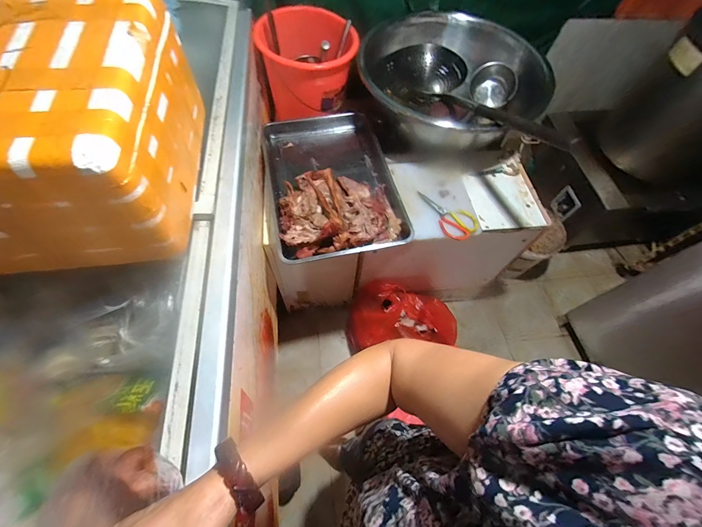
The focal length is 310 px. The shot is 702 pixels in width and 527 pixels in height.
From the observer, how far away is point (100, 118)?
1.243 feet

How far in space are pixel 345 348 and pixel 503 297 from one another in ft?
2.999

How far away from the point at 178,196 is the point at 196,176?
0.130 m

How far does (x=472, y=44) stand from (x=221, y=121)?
39.25 inches

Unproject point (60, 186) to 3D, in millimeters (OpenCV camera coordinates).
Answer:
(-354, -94, 374)

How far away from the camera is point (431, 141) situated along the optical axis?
1.082 meters

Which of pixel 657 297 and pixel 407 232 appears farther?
pixel 657 297

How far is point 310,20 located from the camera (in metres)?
1.123

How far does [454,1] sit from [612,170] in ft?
3.548

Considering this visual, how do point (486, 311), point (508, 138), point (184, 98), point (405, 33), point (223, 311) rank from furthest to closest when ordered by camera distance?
point (508, 138) > point (486, 311) > point (405, 33) > point (184, 98) > point (223, 311)

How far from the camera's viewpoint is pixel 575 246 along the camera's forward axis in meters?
2.138

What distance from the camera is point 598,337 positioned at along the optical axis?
4.937 feet

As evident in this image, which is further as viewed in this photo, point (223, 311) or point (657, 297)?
point (657, 297)

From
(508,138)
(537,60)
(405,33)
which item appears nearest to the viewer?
(537,60)

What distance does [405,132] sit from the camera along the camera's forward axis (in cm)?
116.8

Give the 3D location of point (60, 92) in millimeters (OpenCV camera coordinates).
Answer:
(-369, -217, 390)

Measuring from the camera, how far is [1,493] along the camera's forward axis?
54.1cm

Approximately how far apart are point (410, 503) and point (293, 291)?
1.121 metres

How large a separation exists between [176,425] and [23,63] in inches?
21.45

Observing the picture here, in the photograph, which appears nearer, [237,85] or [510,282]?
[237,85]

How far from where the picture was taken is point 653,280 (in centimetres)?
134.1

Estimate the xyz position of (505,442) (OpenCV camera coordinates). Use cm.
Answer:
(9.3, 10.8, 18.6)

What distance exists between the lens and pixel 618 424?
0.528ft
